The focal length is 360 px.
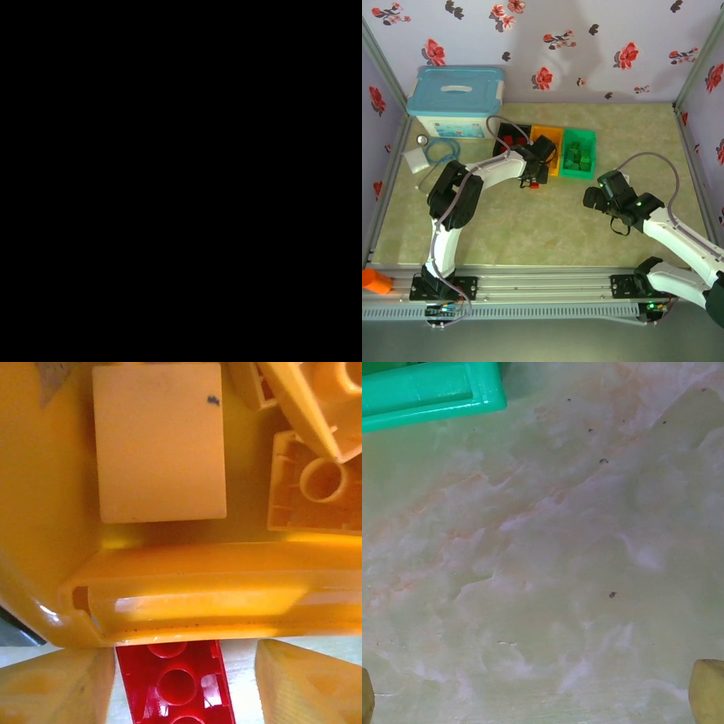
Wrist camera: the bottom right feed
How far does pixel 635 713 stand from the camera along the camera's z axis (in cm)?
18.4

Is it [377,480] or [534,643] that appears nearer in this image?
[534,643]

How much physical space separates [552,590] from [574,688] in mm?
52

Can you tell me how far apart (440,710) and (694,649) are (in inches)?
5.61

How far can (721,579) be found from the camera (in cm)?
18.1

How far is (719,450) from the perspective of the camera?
0.187 m

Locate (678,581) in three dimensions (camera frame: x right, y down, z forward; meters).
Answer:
(0.068, 0.020, 0.186)

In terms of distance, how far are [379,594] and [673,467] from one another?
187 millimetres

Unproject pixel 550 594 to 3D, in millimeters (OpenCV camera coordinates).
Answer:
(4, 28, 198)

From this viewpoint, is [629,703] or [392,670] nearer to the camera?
[629,703]

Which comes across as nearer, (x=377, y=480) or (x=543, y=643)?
(x=543, y=643)

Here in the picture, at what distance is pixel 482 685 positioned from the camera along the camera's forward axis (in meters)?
0.202

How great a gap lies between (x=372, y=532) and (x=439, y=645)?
8.4cm

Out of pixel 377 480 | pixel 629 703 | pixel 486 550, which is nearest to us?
pixel 629 703

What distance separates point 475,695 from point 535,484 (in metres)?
0.123

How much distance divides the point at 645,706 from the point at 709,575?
7.3 centimetres

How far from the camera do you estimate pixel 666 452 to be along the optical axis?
193 mm

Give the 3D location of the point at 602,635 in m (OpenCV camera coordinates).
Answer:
(0.031, 0.048, 0.191)

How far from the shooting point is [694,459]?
18.9 centimetres

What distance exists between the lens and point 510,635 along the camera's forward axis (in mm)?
201

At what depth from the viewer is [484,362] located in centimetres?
16.8

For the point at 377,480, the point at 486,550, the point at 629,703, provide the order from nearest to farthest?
the point at 629,703 → the point at 486,550 → the point at 377,480

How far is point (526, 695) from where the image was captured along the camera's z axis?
19.6 centimetres
